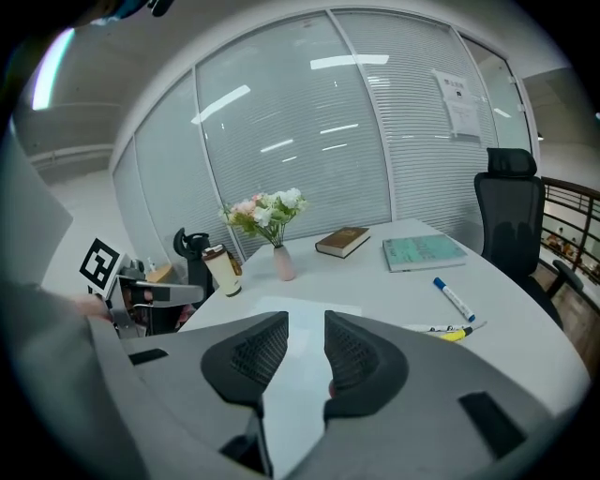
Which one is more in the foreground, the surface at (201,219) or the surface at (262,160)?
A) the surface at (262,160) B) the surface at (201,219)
A) the surface at (262,160)
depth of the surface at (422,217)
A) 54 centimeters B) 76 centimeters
B) 76 centimeters
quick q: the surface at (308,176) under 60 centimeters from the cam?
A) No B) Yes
A) No
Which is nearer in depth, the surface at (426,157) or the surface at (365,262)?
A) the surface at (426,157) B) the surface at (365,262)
B) the surface at (365,262)
